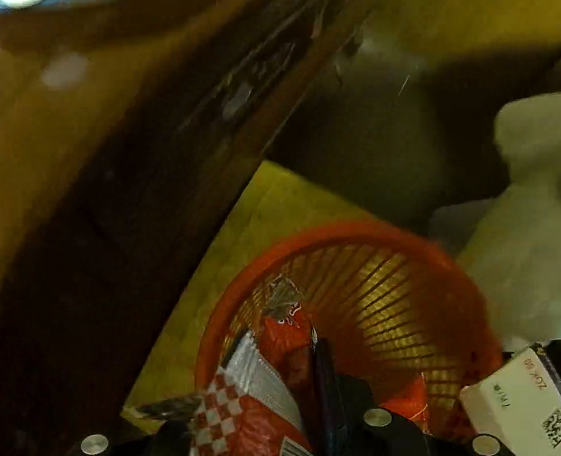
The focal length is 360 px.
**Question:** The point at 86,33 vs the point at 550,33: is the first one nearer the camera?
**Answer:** Yes

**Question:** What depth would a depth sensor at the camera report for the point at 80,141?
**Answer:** Estimated at 144 mm.

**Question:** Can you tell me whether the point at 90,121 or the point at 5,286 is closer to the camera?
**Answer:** Going with the point at 5,286.

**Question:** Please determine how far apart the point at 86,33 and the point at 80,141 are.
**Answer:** It comes to 84 mm.

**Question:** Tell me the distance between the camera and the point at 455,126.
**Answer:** The camera is 730 mm from the point at 455,126.

